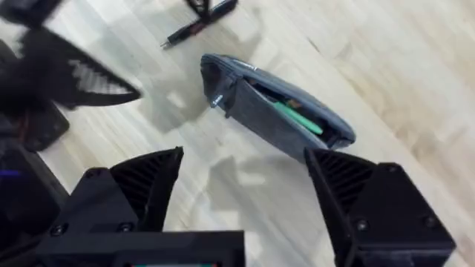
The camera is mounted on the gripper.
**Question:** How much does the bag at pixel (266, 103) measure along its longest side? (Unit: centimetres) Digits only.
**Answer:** 22.8

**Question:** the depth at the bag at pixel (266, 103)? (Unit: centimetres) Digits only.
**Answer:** 33.6

